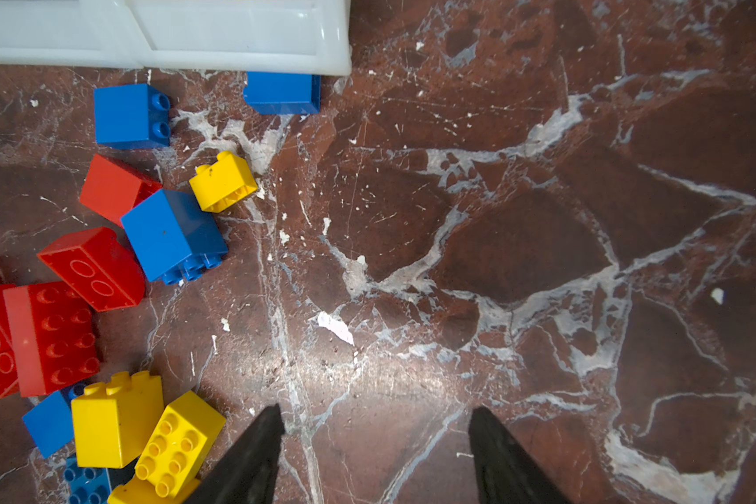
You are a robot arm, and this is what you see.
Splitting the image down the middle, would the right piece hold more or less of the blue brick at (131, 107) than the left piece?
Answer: less
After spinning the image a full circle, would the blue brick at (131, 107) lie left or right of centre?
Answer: left
